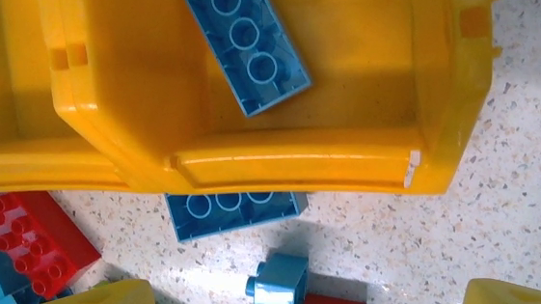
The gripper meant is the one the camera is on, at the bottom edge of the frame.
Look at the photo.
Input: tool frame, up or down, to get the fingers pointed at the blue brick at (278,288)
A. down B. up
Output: A
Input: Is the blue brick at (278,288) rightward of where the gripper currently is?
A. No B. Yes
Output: A
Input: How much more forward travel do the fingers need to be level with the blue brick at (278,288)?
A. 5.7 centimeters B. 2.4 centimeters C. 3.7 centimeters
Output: A
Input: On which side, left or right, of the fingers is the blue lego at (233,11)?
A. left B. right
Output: A
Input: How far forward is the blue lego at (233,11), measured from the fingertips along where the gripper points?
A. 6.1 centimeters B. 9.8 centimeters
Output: B
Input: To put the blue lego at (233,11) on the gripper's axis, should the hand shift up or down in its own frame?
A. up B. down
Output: A
